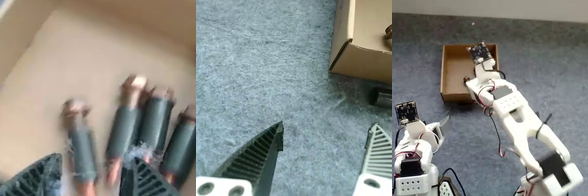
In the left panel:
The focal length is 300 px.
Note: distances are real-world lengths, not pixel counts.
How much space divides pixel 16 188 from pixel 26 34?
0.140m

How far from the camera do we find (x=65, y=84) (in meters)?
0.216

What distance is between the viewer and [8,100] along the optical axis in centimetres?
20.9

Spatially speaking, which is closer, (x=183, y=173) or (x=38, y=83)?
(x=183, y=173)

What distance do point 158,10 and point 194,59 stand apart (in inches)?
1.84

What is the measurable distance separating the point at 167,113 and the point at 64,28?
102 mm

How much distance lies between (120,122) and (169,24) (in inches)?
3.22

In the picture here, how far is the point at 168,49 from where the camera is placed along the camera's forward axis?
0.753ft

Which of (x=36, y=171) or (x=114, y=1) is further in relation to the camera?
(x=114, y=1)

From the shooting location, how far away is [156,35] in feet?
0.766

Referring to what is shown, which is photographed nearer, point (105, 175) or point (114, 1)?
point (105, 175)

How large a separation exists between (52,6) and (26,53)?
4.3cm

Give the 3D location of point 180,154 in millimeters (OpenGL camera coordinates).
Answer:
(51, -35, -186)

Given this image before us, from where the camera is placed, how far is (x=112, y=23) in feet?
0.773

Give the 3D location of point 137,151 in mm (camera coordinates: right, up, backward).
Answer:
(25, -34, -188)

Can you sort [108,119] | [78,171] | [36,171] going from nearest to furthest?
1. [36,171]
2. [78,171]
3. [108,119]

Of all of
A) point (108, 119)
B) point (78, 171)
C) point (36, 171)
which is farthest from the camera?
point (108, 119)

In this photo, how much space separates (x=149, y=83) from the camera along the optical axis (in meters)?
0.219

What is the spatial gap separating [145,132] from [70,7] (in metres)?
0.117

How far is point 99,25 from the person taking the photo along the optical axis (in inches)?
9.23

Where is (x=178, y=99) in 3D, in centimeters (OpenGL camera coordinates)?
(5.7, -0.1, -21.6)

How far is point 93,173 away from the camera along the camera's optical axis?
0.182 m

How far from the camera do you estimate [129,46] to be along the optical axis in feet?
0.752
